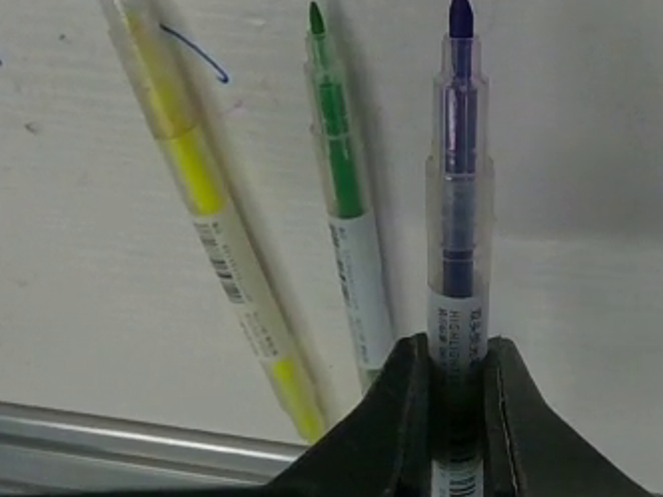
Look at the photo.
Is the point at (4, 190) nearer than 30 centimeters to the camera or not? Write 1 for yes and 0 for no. 1
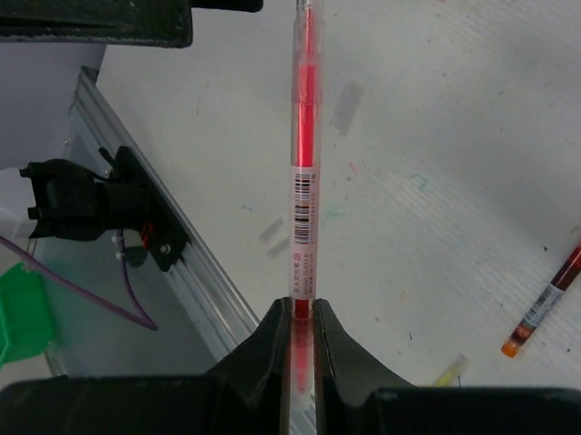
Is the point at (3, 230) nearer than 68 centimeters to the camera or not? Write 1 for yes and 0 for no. 1
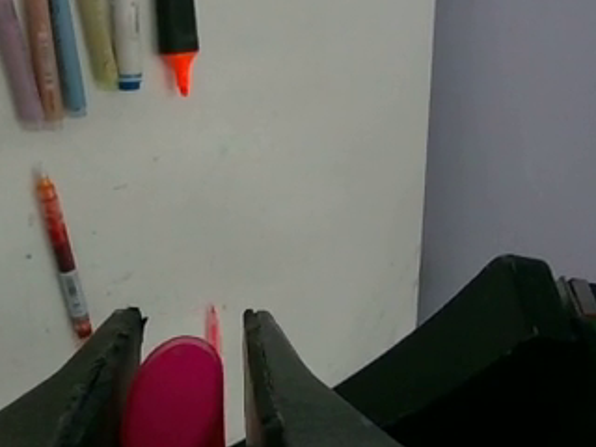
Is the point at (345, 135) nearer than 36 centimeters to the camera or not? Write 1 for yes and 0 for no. 0
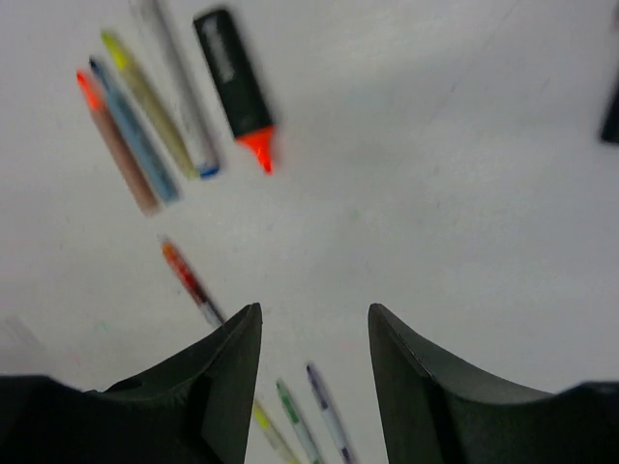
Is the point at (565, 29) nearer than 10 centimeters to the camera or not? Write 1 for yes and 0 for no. 0
